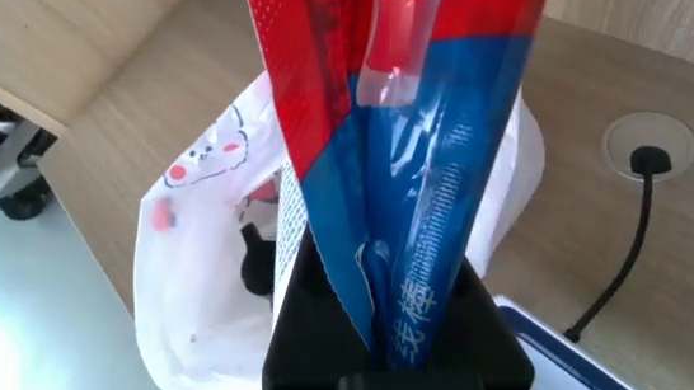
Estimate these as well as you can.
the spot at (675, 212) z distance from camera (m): 0.288
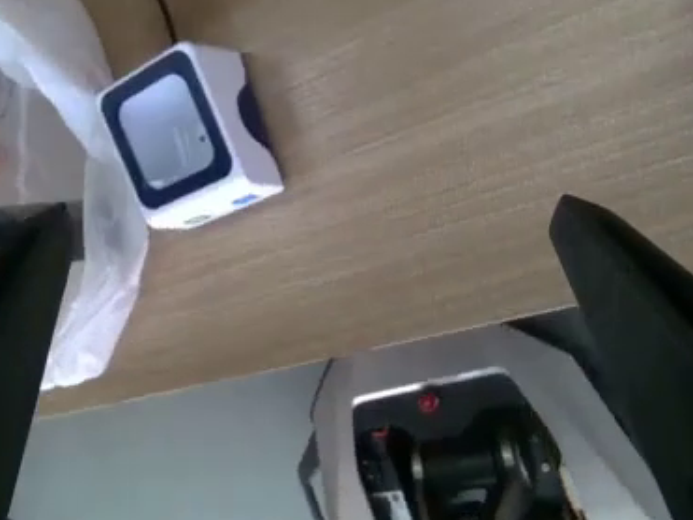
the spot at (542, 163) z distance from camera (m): 0.372
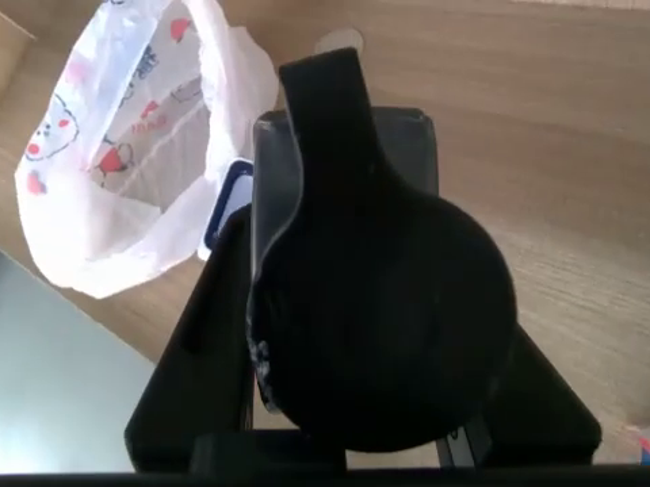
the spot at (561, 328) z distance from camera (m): 0.334
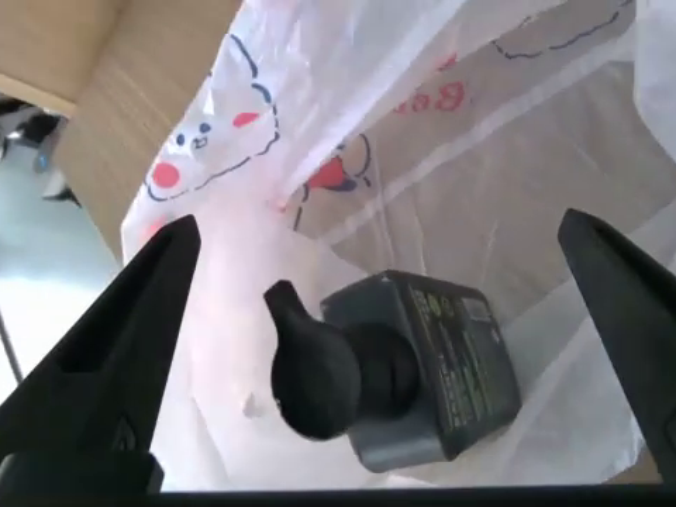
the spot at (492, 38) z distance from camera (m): 0.214
